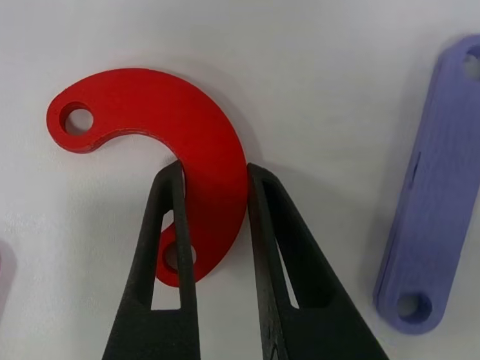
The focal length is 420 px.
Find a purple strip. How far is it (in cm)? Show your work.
Position in the image: (446, 185)
Edges: (406, 172), (477, 192)
Size in pixels = sqrt((477 - 406)**2 + (192 - 172)**2) = 74 px
Actual size ~ 2.0 cm
Distance from the camera = focal length * actual size / size in pixels = 420 * 2.0 / 74 = 11.4 cm
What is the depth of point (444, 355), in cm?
12.5
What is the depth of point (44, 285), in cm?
13.2
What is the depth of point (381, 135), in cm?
12.7
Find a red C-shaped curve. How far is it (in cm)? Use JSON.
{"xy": [177, 120], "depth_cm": 11.7}
